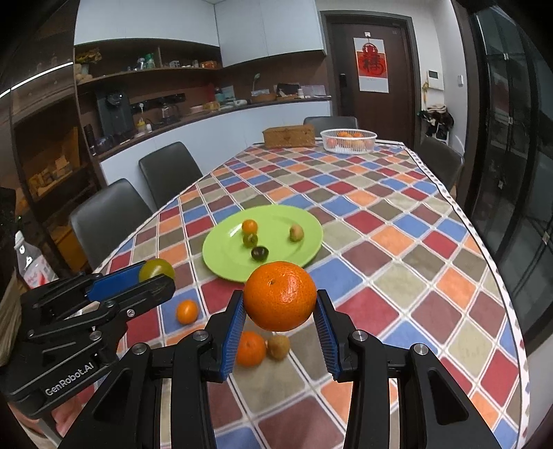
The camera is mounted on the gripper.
Looking through the camera, the surface at x=277, y=153 is about 91cm away.
The estimated depth of the surface at x=340, y=123 from the camera is 116cm.
Measured from the camera, the surface at x=307, y=121 is 122cm away.
The surface at x=346, y=328 has a depth from the camera of 8cm.
distance from the surface at x=235, y=231 to the surface at x=216, y=271 is roughly 12cm
